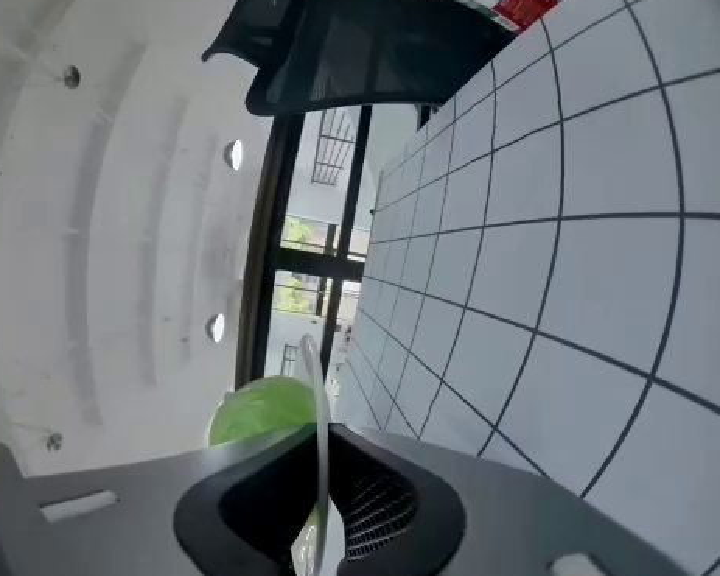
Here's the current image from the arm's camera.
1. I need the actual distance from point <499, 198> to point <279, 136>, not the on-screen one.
56.5 cm
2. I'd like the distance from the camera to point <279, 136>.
52.4 cm
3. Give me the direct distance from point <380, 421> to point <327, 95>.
54.0 cm
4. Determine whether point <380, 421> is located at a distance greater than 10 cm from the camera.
yes
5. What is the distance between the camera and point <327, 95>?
36.4 cm
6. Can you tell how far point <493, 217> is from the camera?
17.9 cm
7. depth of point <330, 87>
36.4 cm
